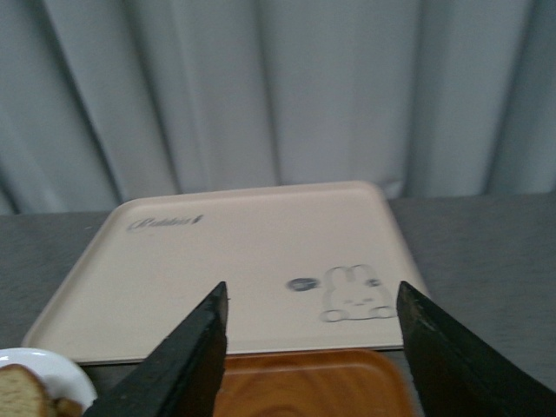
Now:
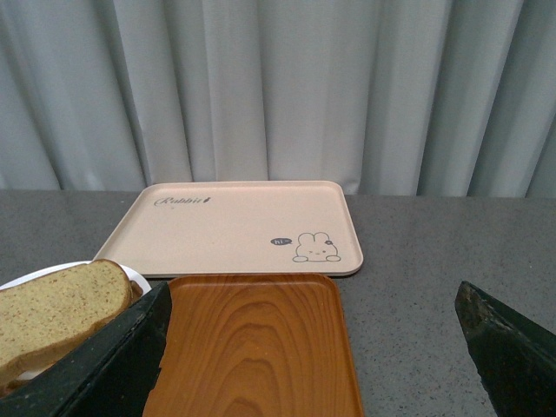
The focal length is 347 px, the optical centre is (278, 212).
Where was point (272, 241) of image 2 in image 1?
[289, 285]
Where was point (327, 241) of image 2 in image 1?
[371, 281]
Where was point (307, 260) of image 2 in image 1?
[344, 317]
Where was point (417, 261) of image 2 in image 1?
[515, 310]
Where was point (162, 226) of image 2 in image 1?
[135, 265]
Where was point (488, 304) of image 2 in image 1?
on the gripper
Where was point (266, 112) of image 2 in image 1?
[269, 93]
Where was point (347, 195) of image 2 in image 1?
[388, 200]
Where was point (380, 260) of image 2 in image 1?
[456, 311]
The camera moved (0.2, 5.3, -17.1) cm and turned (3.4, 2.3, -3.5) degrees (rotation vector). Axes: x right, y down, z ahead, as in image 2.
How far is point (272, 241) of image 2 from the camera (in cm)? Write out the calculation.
Match in image 1: (289, 285)
Lens distortion: small
With the camera's turn undone = (289, 285) rotated by (-3.4, -2.3, 3.5) degrees = (270, 307)
Shift in y = 307 - 241 = 66 px
Pixels from centre = 307 - 212 = 95 px
Depth = (focal length × move down - pixels from centre × move ahead) / shift = (347 × 5.3 - 95 × (-17.1)) / 66 = (1839.1 - (-1624.5)) / 66 = 3463.6 / 66 = 52.5 cm
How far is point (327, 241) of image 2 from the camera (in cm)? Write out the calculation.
Match in image 1: (371, 281)
Lens distortion: small
With the camera's turn undone = (371, 281) rotated by (-3.4, -2.3, 3.5) degrees = (352, 307)
Shift in y = 307 - 241 = 66 px
Pixels from centre = 307 - 212 = 95 px
Depth = (focal length × move down - pixels from centre × move ahead) / shift = (347 × 5.3 - 95 × (-17.1)) / 66 = (1839.1 - (-1624.5)) / 66 = 3463.6 / 66 = 52.5 cm
